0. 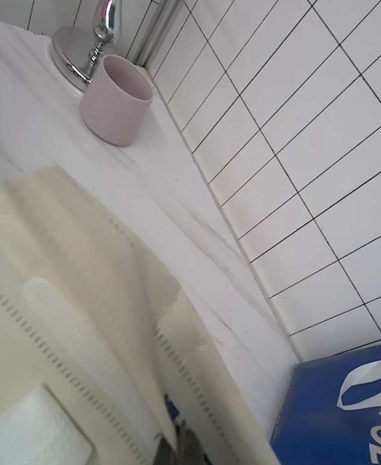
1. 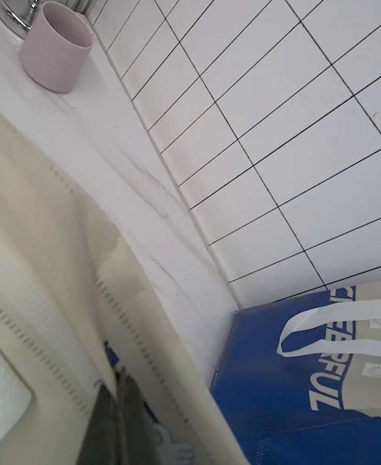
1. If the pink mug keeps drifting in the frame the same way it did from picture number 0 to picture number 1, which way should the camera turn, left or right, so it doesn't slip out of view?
Left
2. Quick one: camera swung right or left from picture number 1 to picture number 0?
Left
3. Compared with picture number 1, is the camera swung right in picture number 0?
No
